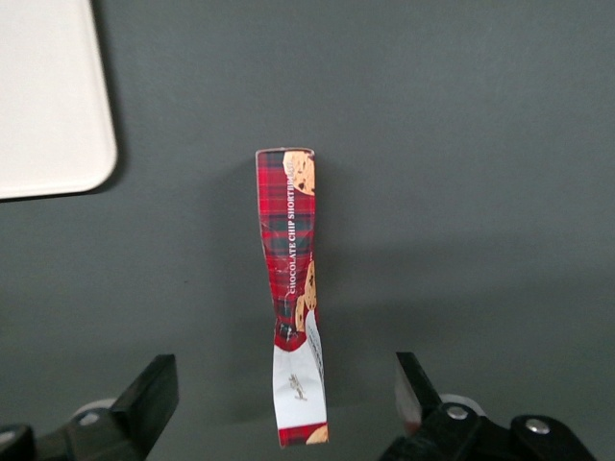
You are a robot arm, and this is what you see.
Which has the larger distance to the camera, the surface at (x=481, y=232) or the surface at (x=62, y=52)?

The surface at (x=481, y=232).

Report the depth value at the box at (x=290, y=289).

10.3 inches.

i need the depth for the surface at (x=218, y=279)

13.7 inches.

What's the depth to the surface at (x=124, y=169)?

12.5 inches.

Depth to the surface at (x=236, y=61), please.

12.4 inches.

I want to know how far the surface at (x=372, y=310) is from the camera.

14.7 inches.

From the camera, how far is the surface at (x=501, y=45)?

13.3 inches.

